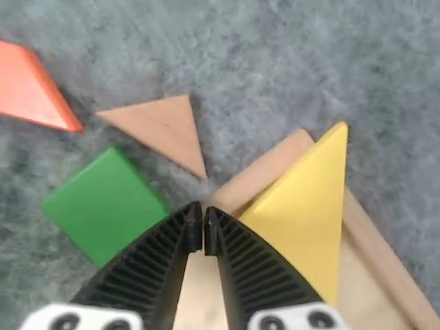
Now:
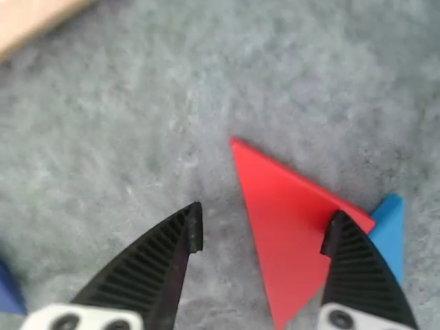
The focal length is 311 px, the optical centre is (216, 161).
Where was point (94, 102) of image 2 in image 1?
out of view
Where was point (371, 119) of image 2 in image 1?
out of view
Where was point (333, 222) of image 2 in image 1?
on the gripper
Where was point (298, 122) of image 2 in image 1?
out of view
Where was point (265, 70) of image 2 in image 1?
out of view
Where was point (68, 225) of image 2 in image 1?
out of view
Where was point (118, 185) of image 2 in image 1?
out of view
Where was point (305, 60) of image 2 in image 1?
out of view
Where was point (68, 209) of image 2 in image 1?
out of view
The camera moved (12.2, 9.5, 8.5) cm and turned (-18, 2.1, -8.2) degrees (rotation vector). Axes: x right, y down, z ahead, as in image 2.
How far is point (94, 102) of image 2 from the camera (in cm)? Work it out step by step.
Match in image 1: out of view, so can't triangulate
Depth ≈ 11.2 cm
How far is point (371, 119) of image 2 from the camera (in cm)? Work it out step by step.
Match in image 1: out of view, so can't triangulate
Depth ≈ 12.5 cm
